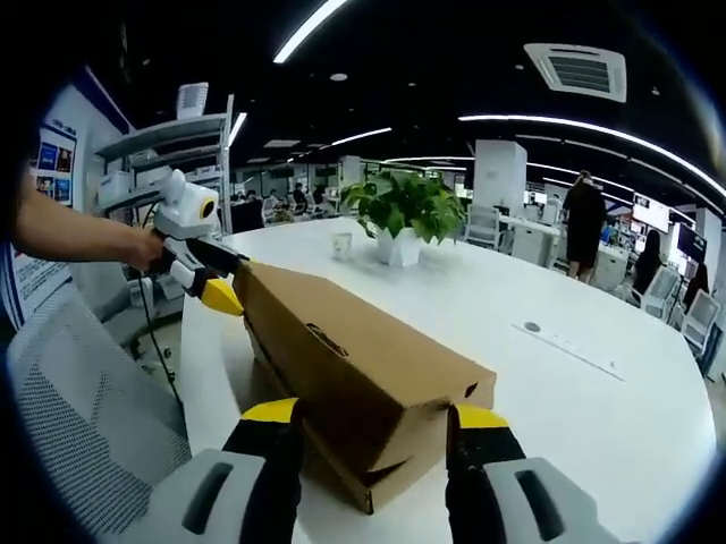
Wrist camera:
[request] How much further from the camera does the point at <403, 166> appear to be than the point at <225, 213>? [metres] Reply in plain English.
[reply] About 3.97 metres further away.
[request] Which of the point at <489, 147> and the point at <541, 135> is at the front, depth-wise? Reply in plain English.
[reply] It looks like the point at <541, 135> is nearer.
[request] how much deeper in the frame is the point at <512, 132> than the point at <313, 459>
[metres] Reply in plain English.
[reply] Approximately 3.52 metres.
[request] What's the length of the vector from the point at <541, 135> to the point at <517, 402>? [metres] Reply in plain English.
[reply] Somewhere around 5.68 metres.
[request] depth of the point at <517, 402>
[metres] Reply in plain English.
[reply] That's 0.26 metres.
